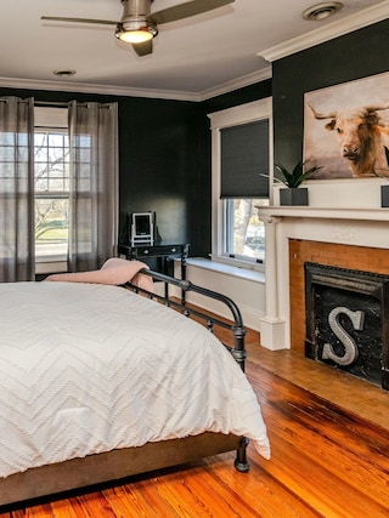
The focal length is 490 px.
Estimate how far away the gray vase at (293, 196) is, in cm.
393.2
